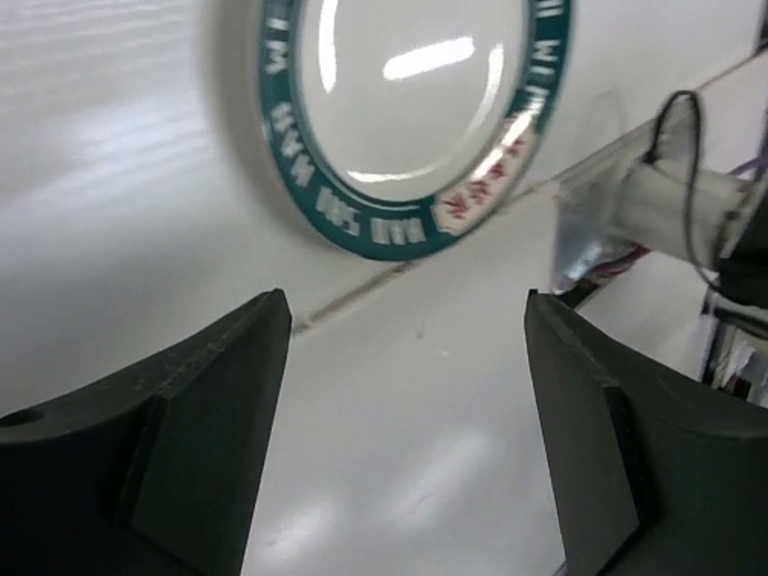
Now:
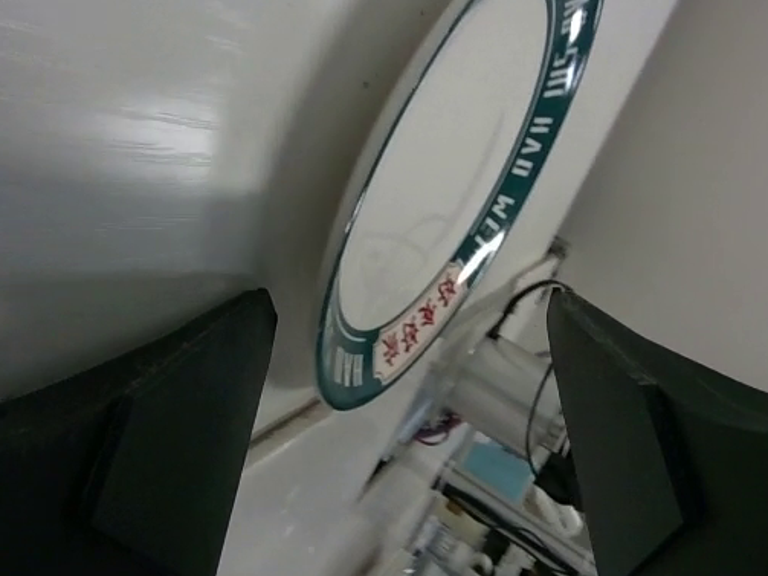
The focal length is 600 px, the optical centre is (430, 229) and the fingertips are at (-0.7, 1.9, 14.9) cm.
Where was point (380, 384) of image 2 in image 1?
[451, 235]
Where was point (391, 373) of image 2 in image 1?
[464, 225]
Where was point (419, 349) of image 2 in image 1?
[495, 199]
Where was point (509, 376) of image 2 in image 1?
[673, 193]
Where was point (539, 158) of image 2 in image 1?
out of view
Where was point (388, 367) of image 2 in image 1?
[459, 221]
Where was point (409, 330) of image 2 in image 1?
[477, 187]
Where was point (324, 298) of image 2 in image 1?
[295, 197]
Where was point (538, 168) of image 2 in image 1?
[569, 2]
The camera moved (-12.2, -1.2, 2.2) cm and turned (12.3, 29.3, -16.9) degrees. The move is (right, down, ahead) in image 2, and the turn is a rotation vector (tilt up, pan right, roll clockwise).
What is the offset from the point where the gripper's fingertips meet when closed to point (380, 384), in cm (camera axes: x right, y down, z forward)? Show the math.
Same point in image 1: (451, 235)
Lens distortion: small
Corrected for the turn = (451, 235) rotated by (-12.3, -29.3, 16.9) degrees = (95, 332)
Parallax in x = 95 - 380 = -285 px
Pixels from centre = 95 - 430 = -335 px
Depth = (focal length * move right - pixels from centre * move ahead) / parallax = (600 * (-12.2) - (-335) * 2.2) / (-285) = (-7320 - (-737)) / (-285) = -6583 / (-285) = 23.1 cm
Right of the camera = (x - centre x) * depth / focal length = (380 - 430) * 23.1 / 600 = -1.9 cm
Down from the camera = (y - centre y) * depth / focal length = (384 - 229) * 23.1 / 600 = 6.0 cm
Offset = (right, down, depth) - fingertips = (-1.9, 6.0, 23.1) - (-0.7, 1.9, 14.9) = (-1.2, 4.1, 8.2) cm
Would closing now pinch that exact spot? no
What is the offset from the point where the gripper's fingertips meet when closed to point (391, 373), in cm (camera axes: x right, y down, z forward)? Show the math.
Same point in image 1: (464, 225)
Lens distortion: small
Corrected for the turn = (464, 225) rotated by (-12.3, -29.3, 16.9) degrees = (115, 325)
Parallax in x = 115 - 391 = -276 px
Pixels from centre = 115 - 430 = -315 px
Depth = (focal length * move right - pixels from centre * move ahead) / parallax = (600 * (-12.2) - (-315) * 2.2) / (-276) = (-7320 - (-693)) / (-276) = -6627 / (-276) = 24.0 cm
Right of the camera = (x - centre x) * depth / focal length = (391 - 430) * 24.0 / 600 = -1.6 cm
Down from the camera = (y - centre y) * depth / focal length = (373 - 229) * 24.0 / 600 = 5.8 cm
Offset = (right, down, depth) - fingertips = (-1.6, 5.8, 24.0) - (-0.7, 1.9, 14.9) = (-0.9, 3.9, 9.1) cm
Would closing now pinch that exact spot? no
